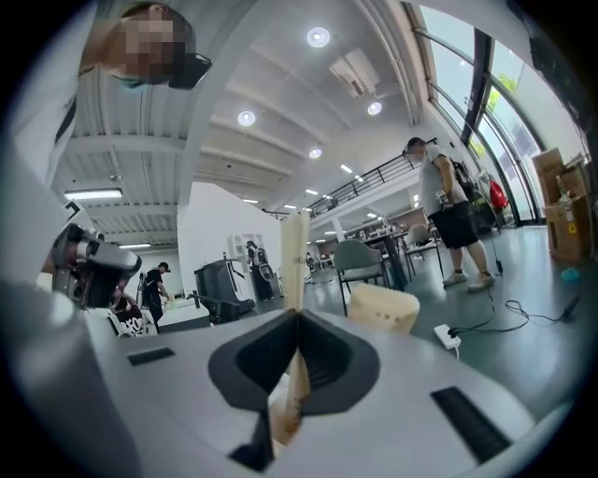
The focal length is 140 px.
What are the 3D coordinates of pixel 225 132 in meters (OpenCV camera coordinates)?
(-3.266, -4.684, 4.706)

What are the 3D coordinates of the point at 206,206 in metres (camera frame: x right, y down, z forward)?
(-2.595, -0.941, 3.372)

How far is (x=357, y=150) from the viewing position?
5.990 meters

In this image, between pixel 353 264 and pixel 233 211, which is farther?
pixel 233 211

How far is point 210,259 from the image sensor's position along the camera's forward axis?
10.029 feet

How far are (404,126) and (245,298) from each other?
8375 mm

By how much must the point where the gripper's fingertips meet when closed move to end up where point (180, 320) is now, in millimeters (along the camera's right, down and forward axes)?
(-911, 552, 678)

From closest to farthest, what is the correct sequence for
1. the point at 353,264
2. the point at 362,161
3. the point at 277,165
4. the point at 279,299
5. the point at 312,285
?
the point at 353,264, the point at 279,299, the point at 312,285, the point at 362,161, the point at 277,165

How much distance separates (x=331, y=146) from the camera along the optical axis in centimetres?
659.1

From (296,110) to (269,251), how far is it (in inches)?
221.94

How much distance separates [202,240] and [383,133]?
26.331 feet

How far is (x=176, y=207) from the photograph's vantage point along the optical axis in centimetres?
271.2

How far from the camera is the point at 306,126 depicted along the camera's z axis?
5.190 metres

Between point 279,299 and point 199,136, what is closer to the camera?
point 199,136

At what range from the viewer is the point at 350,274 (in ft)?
4.968

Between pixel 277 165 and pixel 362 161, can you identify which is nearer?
pixel 362 161

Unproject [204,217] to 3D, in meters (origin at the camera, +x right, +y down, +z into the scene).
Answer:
(-2.530, -0.624, 3.196)

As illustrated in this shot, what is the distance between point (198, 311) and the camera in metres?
1.037

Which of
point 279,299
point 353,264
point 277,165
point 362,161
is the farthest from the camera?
point 277,165

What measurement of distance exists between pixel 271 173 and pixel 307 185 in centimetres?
242.5

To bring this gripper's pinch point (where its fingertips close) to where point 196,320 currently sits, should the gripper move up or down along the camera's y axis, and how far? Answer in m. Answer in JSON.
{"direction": "down", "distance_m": 0.560}

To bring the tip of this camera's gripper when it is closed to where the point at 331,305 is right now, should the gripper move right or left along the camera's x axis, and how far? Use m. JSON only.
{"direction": "right", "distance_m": 0.438}

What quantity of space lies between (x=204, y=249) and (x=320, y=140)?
22.448 ft

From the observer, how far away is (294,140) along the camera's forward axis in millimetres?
6044

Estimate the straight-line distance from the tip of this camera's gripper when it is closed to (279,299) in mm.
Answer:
3446

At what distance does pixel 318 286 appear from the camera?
142.65 inches

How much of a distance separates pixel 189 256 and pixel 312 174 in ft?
25.725
